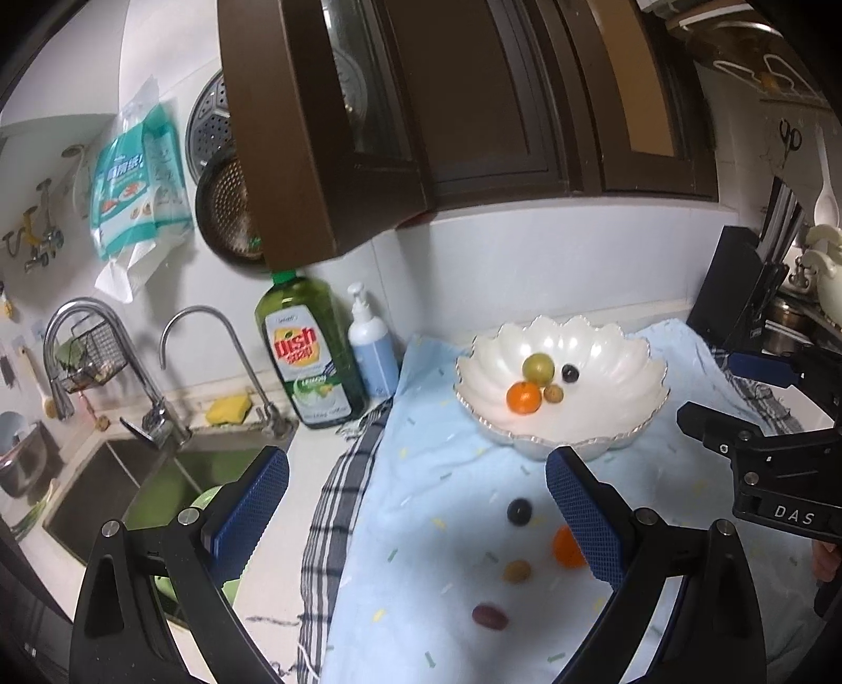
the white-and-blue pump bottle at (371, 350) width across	5.8 cm
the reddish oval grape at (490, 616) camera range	19.2 cm
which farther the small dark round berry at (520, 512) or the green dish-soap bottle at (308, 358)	the green dish-soap bottle
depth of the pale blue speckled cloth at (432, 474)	35.4 cm
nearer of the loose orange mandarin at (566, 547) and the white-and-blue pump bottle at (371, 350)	the loose orange mandarin
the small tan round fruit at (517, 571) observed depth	22.0 cm
